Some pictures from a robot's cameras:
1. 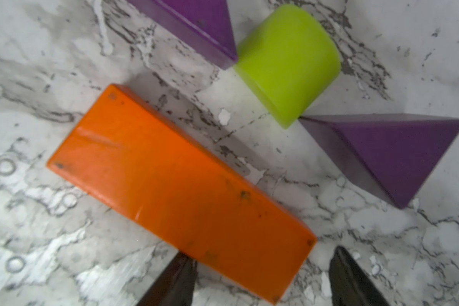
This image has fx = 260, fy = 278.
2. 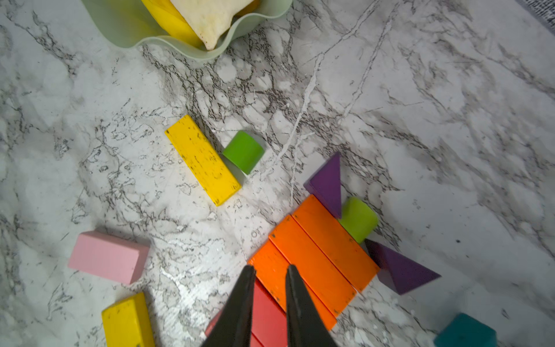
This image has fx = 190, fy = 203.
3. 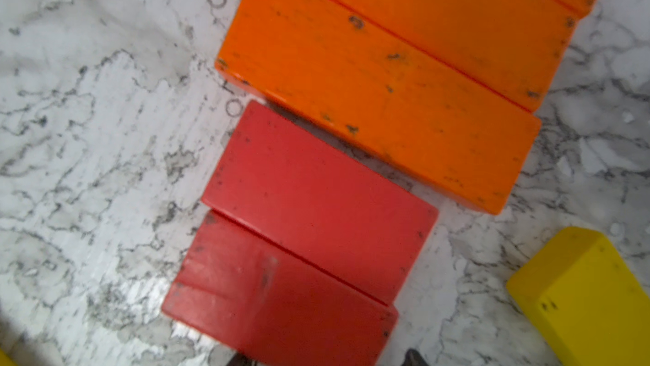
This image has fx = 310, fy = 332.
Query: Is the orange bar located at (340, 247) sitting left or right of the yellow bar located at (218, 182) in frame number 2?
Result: Right.
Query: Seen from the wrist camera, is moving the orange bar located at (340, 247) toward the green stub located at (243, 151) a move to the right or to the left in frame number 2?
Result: Left.
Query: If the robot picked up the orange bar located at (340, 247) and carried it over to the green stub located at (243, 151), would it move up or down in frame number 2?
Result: Up.
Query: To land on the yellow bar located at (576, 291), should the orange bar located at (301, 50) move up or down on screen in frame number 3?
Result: Down.
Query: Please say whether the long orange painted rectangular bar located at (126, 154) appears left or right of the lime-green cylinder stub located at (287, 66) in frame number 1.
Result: Left.
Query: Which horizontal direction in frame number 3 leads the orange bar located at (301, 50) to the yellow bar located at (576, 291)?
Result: Right.
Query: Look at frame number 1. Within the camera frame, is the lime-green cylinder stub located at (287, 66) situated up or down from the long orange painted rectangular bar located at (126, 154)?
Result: Up.
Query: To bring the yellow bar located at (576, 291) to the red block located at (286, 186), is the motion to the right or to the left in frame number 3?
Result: Left.
